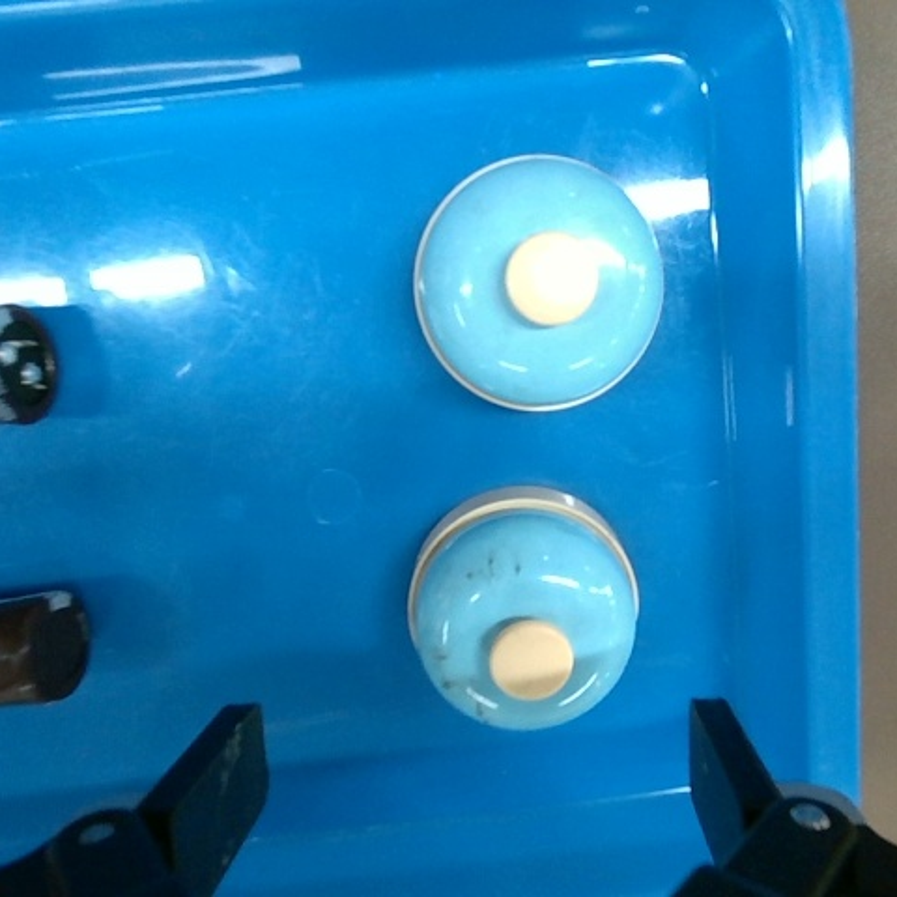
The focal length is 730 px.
What's the vertical misalignment between the gripper heading and the blue tray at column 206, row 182, seen in the wrist cam?
Up by 12.6 centimetres
Which way is the blue tray from the gripper, left or right?
Left
What's the remaining forward stroke to the blue tray?
3.9 centimetres
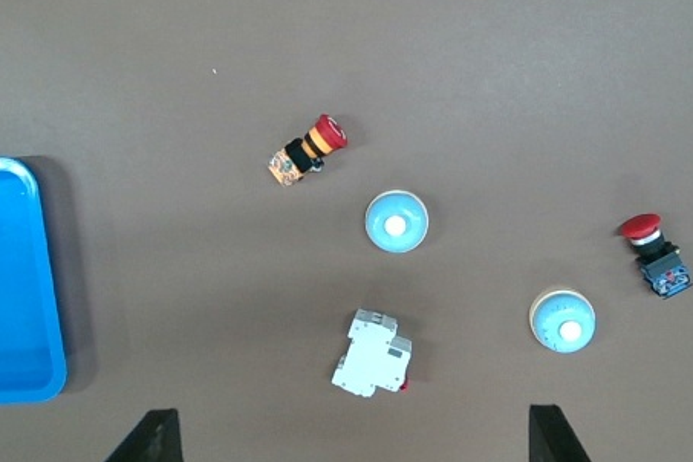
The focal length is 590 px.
What's the remaining forward stroke to the white circuit breaker?
41.1 centimetres
